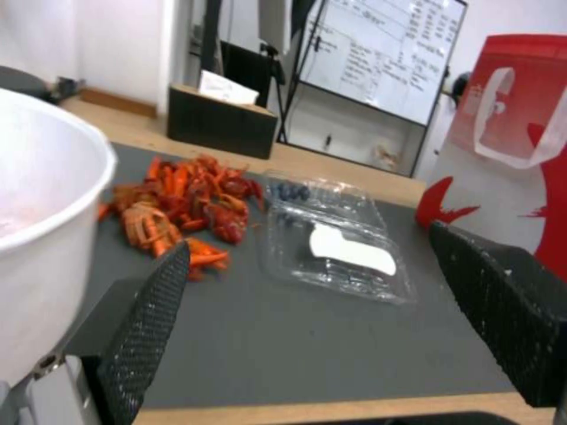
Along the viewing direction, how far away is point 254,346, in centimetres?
24.8 cm.
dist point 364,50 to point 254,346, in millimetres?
2749 mm.
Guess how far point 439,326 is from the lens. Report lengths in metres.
0.343 m.
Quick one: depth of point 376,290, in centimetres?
36.3 cm.
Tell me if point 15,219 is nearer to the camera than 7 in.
No.
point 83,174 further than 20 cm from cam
Yes.
